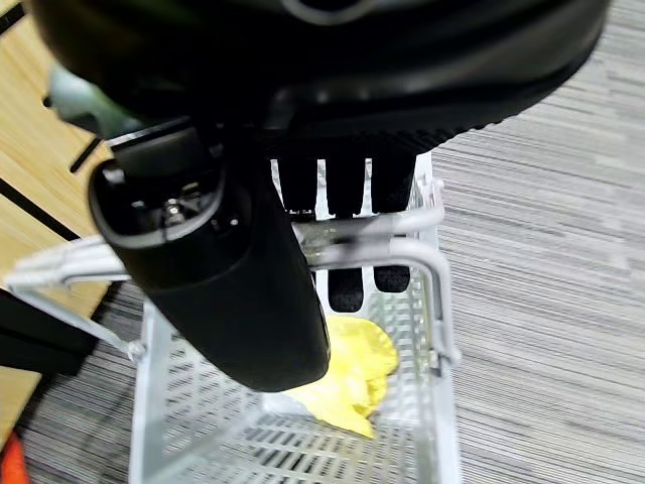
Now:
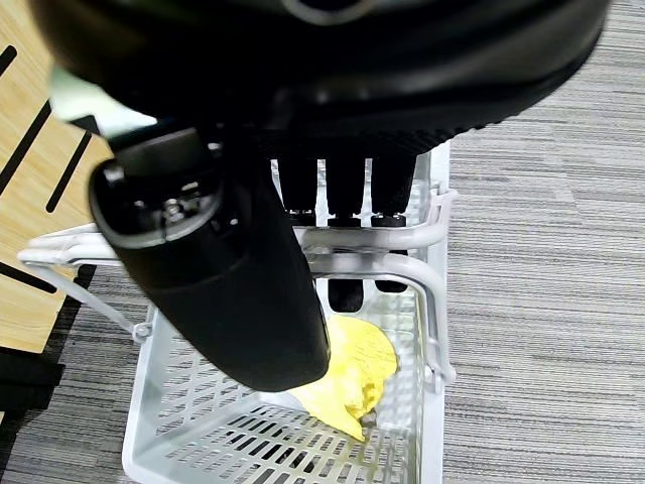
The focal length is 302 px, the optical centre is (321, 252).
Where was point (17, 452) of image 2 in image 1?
[39, 412]
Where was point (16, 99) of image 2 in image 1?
hidden
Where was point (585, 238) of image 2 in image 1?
[632, 308]
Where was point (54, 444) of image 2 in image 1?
[76, 411]
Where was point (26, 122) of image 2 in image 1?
hidden
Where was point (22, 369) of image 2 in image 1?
[64, 334]
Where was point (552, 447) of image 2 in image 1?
out of view
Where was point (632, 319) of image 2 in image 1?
out of view
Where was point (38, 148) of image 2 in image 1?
hidden
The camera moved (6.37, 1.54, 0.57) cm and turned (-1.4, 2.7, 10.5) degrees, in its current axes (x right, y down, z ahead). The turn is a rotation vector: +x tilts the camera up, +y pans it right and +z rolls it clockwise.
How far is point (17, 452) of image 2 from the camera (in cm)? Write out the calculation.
Match in image 1: (39, 412)
Lens distortion: too large to triangulate
Depth by eye ≈ 54.2 cm
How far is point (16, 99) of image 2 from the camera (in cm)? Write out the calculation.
Match in image 1: hidden, so can't triangulate
Depth by eye ≈ 47.7 cm
